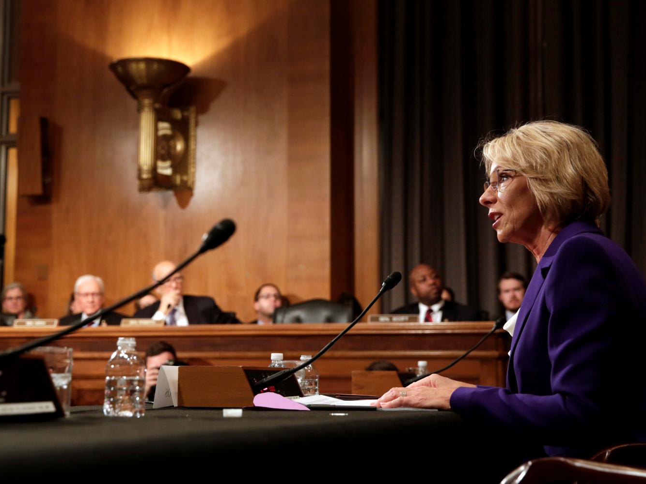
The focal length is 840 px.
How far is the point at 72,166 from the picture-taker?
26.9 ft

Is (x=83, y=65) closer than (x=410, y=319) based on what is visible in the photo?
No

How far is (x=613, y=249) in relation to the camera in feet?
5.57

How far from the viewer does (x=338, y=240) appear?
24.6ft

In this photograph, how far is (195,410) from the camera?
1.67m

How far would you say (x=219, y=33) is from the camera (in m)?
7.88

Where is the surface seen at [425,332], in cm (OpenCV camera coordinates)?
(58, 52, 478)

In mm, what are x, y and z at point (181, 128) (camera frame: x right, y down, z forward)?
(-1316, -1062, 7805)

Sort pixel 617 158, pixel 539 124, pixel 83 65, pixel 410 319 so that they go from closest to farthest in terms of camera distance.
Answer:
pixel 539 124 → pixel 410 319 → pixel 617 158 → pixel 83 65

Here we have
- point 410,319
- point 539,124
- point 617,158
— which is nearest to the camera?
point 539,124

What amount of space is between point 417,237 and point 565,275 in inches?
229

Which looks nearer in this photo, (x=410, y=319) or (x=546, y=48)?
(x=410, y=319)

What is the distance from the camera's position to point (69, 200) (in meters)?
8.17

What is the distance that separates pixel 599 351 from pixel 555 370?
10 centimetres

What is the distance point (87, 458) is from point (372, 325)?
13.1 ft

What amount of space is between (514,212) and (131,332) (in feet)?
12.2

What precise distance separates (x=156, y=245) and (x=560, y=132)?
634 centimetres

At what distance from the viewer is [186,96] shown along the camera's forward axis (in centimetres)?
788

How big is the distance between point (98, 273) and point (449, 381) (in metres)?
6.63

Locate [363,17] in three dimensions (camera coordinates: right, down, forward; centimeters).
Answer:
(38, -209, 781)

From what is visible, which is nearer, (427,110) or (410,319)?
(410,319)

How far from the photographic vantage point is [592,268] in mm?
1641

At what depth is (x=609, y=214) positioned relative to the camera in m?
7.05
